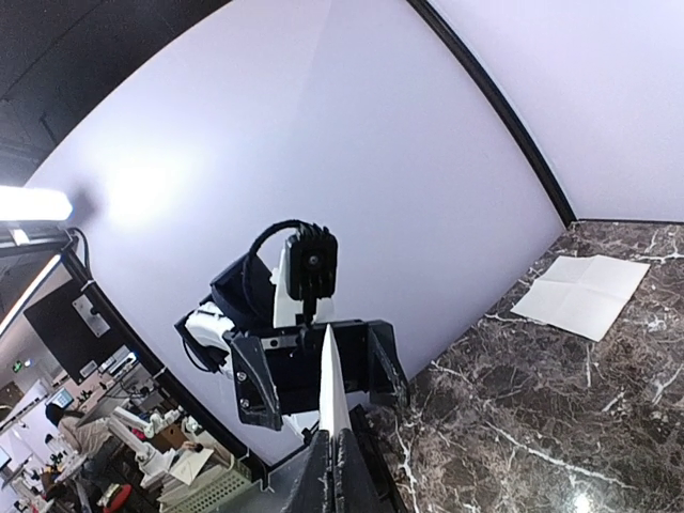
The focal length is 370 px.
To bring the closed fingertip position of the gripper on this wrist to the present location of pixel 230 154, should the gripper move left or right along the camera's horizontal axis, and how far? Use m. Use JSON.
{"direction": "left", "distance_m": 0.211}

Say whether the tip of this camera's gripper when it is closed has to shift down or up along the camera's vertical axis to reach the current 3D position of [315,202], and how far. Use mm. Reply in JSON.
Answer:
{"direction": "up", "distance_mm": 166}

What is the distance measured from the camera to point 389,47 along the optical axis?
74.6 centimetres

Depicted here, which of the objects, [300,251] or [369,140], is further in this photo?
[369,140]

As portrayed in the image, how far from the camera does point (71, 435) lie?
2434mm

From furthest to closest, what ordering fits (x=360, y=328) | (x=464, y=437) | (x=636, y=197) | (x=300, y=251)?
(x=636, y=197) > (x=464, y=437) > (x=360, y=328) > (x=300, y=251)

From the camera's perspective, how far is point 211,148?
71.1cm

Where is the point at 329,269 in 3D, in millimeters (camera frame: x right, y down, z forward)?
(-2, 9, 271)

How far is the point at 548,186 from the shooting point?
2.683 ft

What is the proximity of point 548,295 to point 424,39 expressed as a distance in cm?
64.9

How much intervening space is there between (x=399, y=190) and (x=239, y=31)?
1.667ft

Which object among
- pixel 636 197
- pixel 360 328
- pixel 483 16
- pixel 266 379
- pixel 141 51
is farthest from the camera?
pixel 141 51

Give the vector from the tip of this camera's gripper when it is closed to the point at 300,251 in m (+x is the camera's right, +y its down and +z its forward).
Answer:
(-0.023, -0.056, 0.166)

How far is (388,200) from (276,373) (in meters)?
0.563

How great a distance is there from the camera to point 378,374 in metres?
0.268

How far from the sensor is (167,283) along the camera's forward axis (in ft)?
2.373

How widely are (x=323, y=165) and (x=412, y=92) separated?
0.271m

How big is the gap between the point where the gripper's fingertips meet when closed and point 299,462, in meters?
0.784

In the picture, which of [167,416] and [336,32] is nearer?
[336,32]

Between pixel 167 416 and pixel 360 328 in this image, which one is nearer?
pixel 360 328

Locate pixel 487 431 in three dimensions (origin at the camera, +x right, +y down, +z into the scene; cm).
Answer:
(24.3, 27.1, 49.3)

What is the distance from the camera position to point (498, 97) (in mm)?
775

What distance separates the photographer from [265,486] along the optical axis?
733 mm

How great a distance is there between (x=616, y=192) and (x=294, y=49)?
778 millimetres

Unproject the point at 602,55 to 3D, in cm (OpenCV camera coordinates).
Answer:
(47.0, -35.2, 44.9)

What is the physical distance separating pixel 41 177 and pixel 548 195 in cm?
125.7

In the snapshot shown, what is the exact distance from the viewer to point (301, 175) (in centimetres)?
74.5
